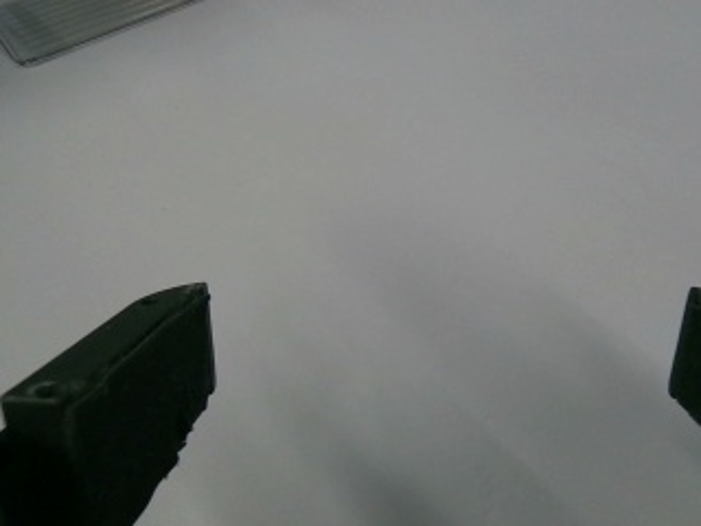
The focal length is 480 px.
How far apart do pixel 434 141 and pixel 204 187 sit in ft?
0.34

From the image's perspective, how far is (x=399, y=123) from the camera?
0.23m

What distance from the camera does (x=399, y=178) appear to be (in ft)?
0.67

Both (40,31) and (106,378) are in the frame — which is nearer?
(106,378)

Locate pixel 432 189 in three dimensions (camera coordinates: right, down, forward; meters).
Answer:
(0.035, -0.031, 0.196)

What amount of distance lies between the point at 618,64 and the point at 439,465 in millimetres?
228

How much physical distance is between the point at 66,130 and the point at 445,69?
0.645 feet

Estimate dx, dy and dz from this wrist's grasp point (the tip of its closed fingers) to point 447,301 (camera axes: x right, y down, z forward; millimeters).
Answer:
(15, 7, 51)

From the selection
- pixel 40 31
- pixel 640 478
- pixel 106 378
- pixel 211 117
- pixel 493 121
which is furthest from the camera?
pixel 40 31

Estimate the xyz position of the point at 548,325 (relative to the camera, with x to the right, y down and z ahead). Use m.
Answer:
(0.066, 0.021, 0.152)

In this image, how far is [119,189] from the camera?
0.717ft

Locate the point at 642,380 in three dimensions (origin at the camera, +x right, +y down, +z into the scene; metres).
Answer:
(0.089, 0.036, 0.137)

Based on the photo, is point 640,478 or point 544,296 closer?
point 640,478

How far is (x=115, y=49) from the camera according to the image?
30.0 cm

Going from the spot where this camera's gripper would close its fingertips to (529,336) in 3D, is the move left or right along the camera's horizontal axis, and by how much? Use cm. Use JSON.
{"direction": "right", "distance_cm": 3.9}

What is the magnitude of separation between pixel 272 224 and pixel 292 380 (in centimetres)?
6.8

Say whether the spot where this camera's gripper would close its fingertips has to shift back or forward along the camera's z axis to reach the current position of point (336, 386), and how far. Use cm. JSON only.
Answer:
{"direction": "forward", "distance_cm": 3.8}

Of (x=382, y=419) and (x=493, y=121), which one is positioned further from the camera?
(x=493, y=121)

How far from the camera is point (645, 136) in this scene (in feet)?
0.66

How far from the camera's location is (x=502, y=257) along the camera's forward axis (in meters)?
0.17

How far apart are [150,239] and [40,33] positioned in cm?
21.2

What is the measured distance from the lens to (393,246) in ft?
0.59

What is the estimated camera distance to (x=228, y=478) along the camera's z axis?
0.446 ft

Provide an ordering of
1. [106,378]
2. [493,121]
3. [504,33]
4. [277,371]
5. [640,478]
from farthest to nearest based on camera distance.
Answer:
[504,33] → [493,121] → [277,371] → [640,478] → [106,378]

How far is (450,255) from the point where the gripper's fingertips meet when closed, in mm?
67

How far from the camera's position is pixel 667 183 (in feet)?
0.61

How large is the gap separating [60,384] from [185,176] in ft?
0.56
